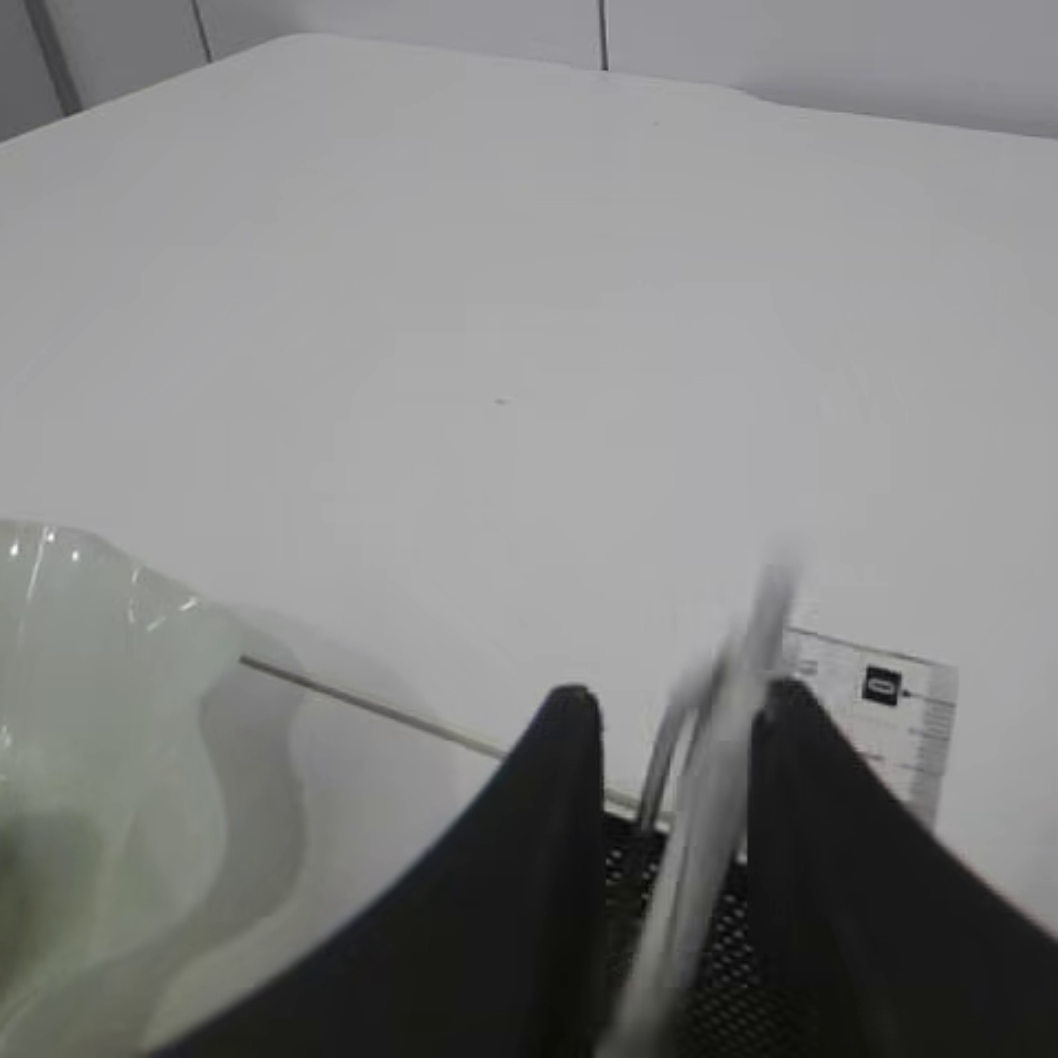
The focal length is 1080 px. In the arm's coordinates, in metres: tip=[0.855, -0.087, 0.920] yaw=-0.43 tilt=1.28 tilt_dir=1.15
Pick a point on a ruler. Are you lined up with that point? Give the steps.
Ruler: pixel (871, 715)
Where the gripper would land, going straight down: (673, 959)
Error right in the picture ~ 0.029 m
Error up in the picture ~ 0.021 m
Picture right, in the arm's axes = (cos(yaw), sin(yaw)) = (cos(-0.43), sin(-0.43)) = (0.909, -0.417)
Picture up, in the arm's axes = (-sin(yaw), cos(yaw)) = (0.417, 0.909)
Move = error right * picture right + error up * picture up = 0.029 * (0.909, -0.417) + 0.021 * (0.417, 0.909) = (0.035, 0.007) m
New position = tip + move = (0.855, -0.087) + (0.035, 0.007) = (0.890, -0.080) m
Length of the move = sqrt(0.035**2 + 0.007**2) = 0.036 m
Lined up (within 0.02 m)? 0.036 >= 0.02, so no
